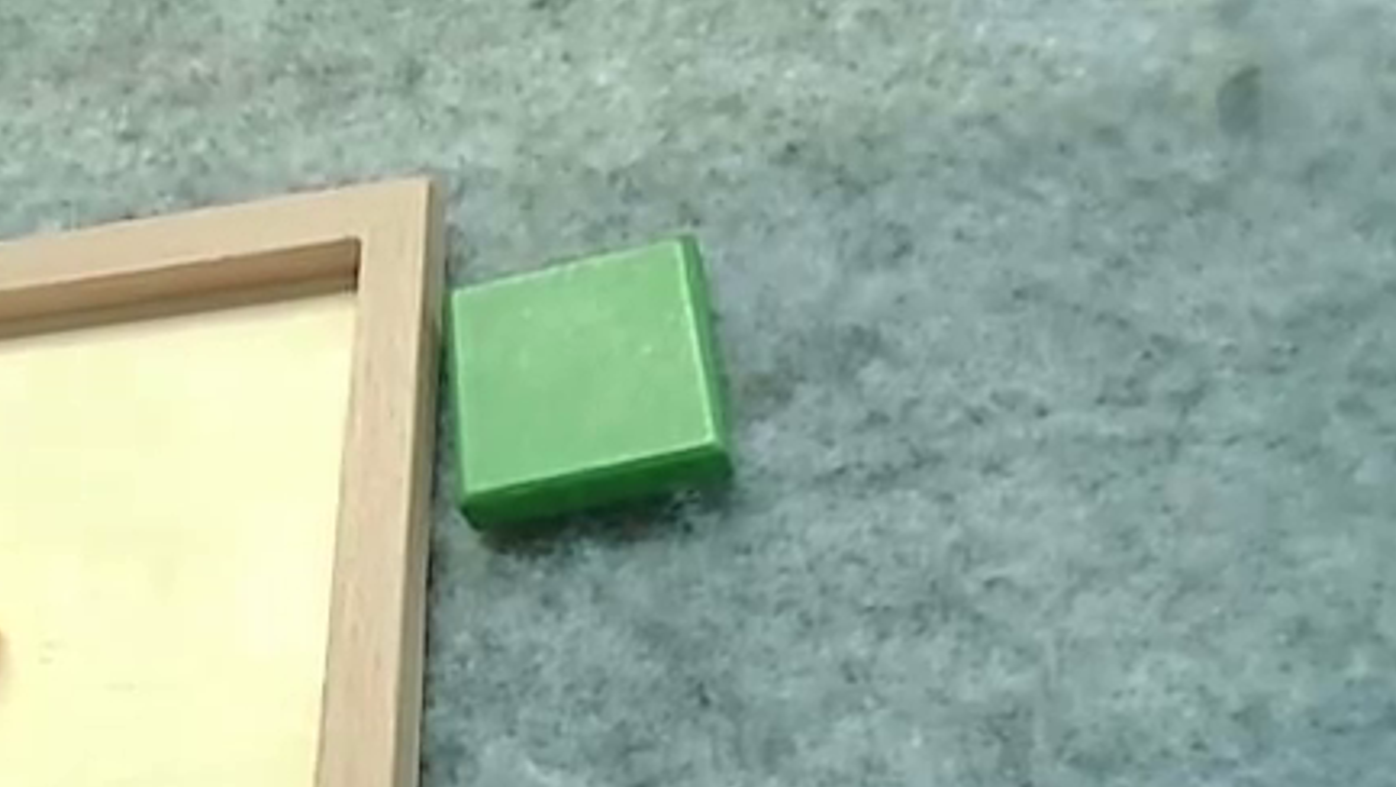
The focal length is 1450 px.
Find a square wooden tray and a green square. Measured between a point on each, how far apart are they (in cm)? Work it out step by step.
Square wooden tray: pixel (140, 414), depth ≈ 21.1 cm
Green square: pixel (585, 362), depth ≈ 18.7 cm
Gap across the image ≈ 6.4 cm
Depth gap = 21.1 - 18.7 = 2.4 cm
Total distance = sqrt(gap across the image^2 + depth gap^2) = sqrt(6.4^2 + 2.4^2) = 6.8 cm
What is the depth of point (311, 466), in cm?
20.0
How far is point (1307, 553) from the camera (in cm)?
16.6
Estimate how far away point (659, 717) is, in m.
0.176
